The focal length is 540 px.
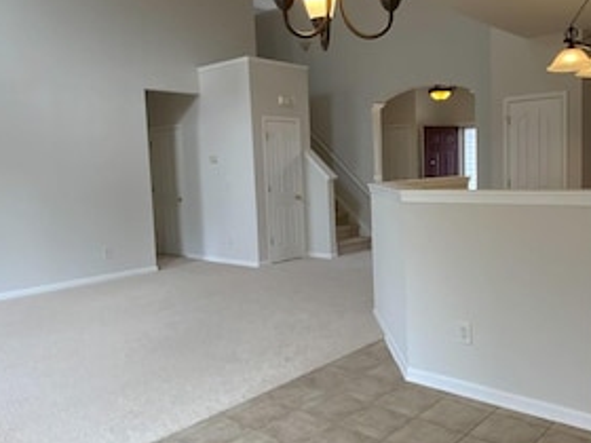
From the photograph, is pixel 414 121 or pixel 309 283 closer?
pixel 309 283

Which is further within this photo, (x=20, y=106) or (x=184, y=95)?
(x=184, y=95)

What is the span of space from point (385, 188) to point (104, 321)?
2884 mm

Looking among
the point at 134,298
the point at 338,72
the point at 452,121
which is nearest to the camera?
the point at 134,298

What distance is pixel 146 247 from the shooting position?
7.21 metres

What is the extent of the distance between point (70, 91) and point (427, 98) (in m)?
6.26

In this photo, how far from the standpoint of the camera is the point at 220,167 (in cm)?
756

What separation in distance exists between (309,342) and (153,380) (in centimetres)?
114

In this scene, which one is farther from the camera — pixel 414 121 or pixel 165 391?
pixel 414 121

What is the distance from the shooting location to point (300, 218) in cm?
770

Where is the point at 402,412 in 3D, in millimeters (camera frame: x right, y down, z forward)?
(586, 1017, 2876)

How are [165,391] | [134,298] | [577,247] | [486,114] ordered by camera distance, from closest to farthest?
[577,247] → [165,391] → [134,298] → [486,114]

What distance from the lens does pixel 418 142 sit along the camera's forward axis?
10.0 metres

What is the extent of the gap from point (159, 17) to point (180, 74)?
2.44 ft

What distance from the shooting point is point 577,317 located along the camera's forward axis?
2.52 metres

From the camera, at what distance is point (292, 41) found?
9.26 metres

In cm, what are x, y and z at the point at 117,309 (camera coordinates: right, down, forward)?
(-168, 84, 544)

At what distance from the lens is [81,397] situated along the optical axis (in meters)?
3.39

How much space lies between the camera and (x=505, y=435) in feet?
8.37

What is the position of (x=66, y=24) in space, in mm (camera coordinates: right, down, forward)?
(-2549, -2250, 6355)

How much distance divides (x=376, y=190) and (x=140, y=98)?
4.19m

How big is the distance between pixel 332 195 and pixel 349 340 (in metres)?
3.63

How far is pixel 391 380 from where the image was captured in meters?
3.29
